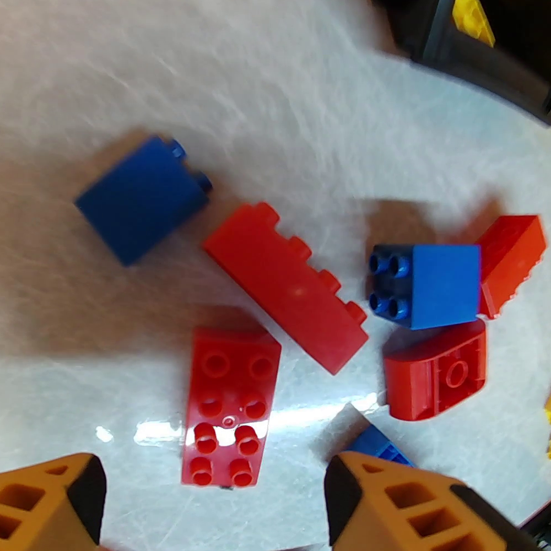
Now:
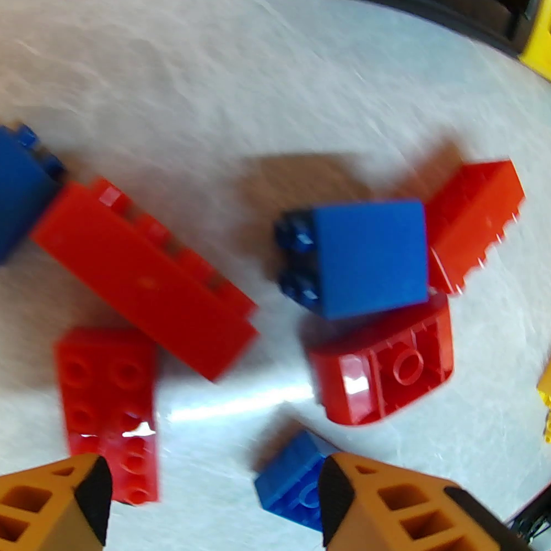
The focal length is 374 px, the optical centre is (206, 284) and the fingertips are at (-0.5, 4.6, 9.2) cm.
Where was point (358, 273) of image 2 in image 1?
[435, 297]
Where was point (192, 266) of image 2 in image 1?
[329, 283]
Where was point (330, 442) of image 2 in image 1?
[387, 437]
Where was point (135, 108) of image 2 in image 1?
[268, 144]
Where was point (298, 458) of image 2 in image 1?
[370, 446]
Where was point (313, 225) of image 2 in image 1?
[409, 259]
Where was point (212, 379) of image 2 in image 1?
[335, 374]
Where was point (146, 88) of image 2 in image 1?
[276, 127]
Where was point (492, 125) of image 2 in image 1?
[524, 183]
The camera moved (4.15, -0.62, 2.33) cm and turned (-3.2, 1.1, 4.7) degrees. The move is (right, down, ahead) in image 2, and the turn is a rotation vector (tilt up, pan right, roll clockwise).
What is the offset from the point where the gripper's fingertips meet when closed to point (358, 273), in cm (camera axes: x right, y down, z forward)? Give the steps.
Match in image 1: (435, 297)
Lens distortion: too large to triangulate
Depth by eye ≈ 9.9 cm
Right of the camera ≈ 4.3 cm
Down from the camera ≈ -0.3 cm
Offset = (right, down, depth) - fingertips = (4.3, -0.3, 9.9) - (-0.5, 4.6, 9.2) = (4.8, -4.9, 0.7) cm
Between the fingers? no
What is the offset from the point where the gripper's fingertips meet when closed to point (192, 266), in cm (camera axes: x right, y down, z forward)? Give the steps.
Match in image 1: (329, 283)
Lens distortion: small
Without the rotation = (329, 283) rotated by (3.2, -1.1, -4.7) degrees = (320, 252)
Parallax in x = 320 - 192 = 128 px
Pixels from centre = 320 - 206 = 114 px
Depth = (focal length × move right - pixels from centre × move ahead) / parallax = (374 × 4.15 - 114 × 2.33) / 128 = (1552.1 - 265.62) / 128 = 1286.48 / 128 = 10.1 cm
Right of the camera = (x - centre x) × depth / focal length = (192 - 206) × 10.1 / 374 = -0.4 cm
Down from the camera = (y - centre y) × depth / focal length = (266 - 284) × 10.1 / 374 = -0.5 cm
Offset = (right, down, depth) - fingertips = (-0.4, -0.5, 10.1) - (-0.5, 4.6, 9.2) = (0.1, -5.1, 0.9) cm
Between the fingers? no
